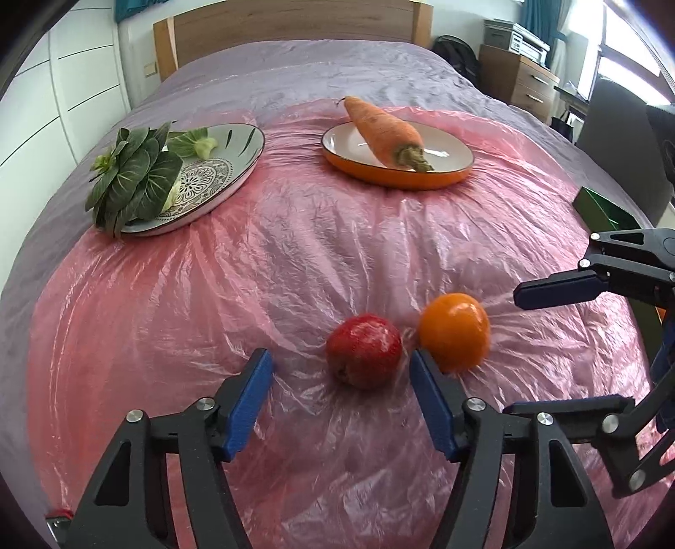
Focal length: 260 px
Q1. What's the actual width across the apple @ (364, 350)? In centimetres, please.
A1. It measures about 3.6 centimetres.

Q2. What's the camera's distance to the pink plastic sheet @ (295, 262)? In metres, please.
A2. Looks like 0.154 metres.

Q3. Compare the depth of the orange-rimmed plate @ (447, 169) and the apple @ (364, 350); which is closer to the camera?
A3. The apple, by the look of it.

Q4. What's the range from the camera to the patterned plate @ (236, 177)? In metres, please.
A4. 0.198 metres or so.

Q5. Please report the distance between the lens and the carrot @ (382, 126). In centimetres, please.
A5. Roughly 21.4 centimetres from the viewpoint.

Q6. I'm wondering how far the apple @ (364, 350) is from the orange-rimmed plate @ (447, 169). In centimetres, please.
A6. I'd say 20.3 centimetres.

